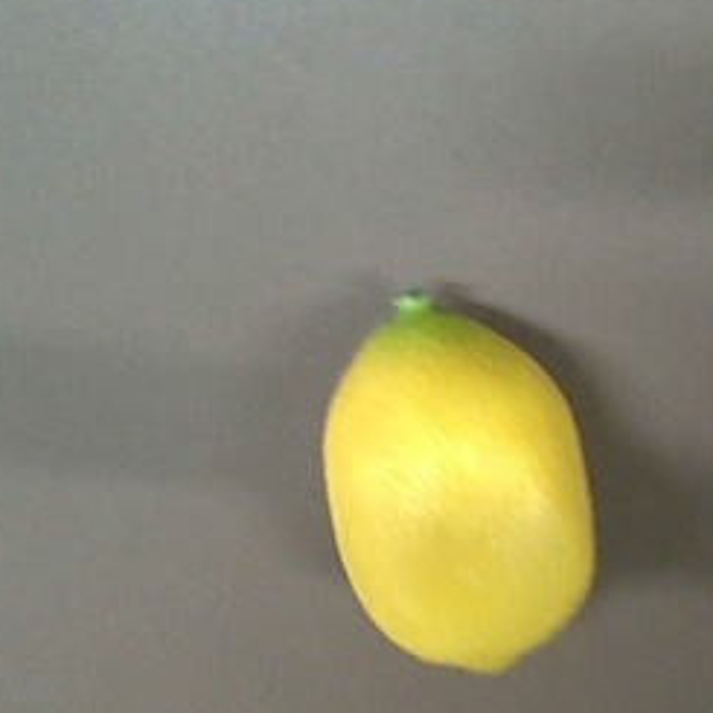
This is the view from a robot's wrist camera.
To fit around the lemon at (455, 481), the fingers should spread 2.4 in.
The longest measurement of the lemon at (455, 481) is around 3.7 in.
